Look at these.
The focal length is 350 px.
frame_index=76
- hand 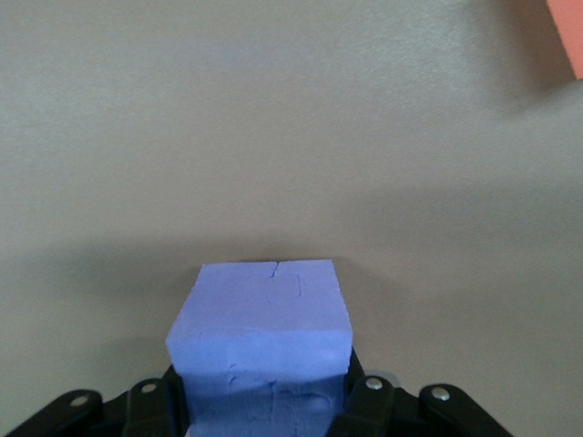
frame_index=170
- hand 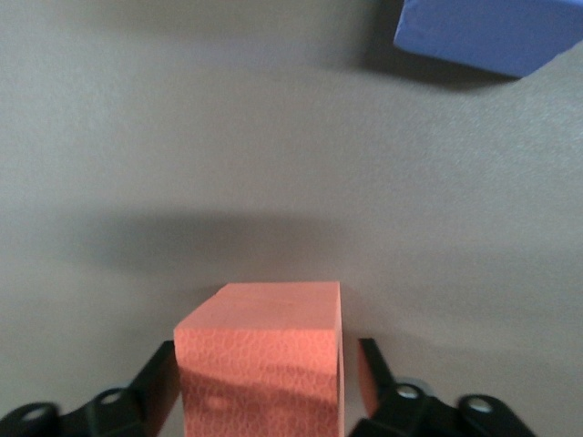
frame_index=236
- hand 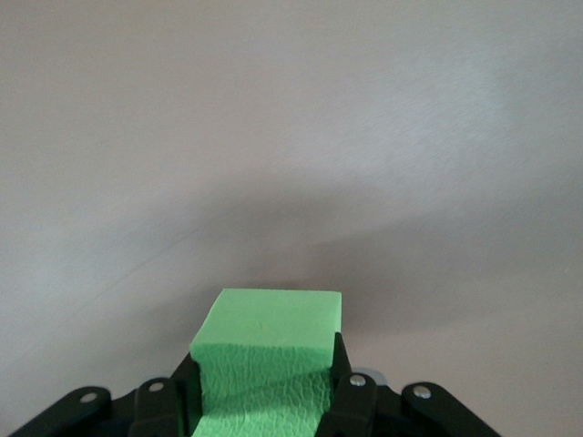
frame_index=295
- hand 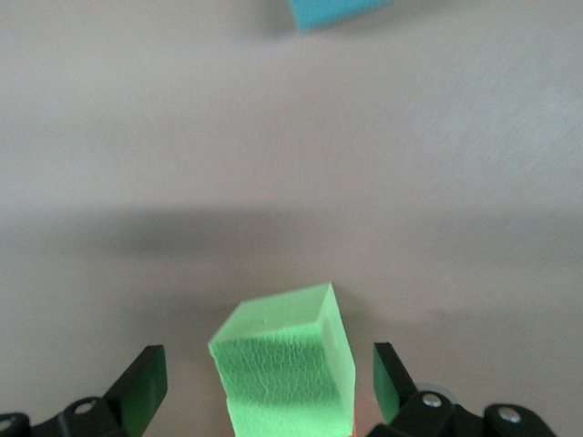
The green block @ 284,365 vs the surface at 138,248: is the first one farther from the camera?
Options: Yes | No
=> No
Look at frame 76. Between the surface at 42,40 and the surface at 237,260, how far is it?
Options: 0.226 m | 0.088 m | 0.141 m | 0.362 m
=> 0.141 m
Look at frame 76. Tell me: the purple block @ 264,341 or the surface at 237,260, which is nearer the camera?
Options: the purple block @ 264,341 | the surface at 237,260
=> the purple block @ 264,341
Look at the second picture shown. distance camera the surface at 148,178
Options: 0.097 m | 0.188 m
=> 0.188 m
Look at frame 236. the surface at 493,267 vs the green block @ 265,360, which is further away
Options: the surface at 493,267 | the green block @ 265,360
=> the surface at 493,267
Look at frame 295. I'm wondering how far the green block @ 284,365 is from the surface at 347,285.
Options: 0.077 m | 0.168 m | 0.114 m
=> 0.077 m
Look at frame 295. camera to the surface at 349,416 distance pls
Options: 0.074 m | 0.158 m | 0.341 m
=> 0.158 m
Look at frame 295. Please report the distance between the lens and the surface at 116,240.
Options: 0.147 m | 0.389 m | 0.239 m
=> 0.239 m
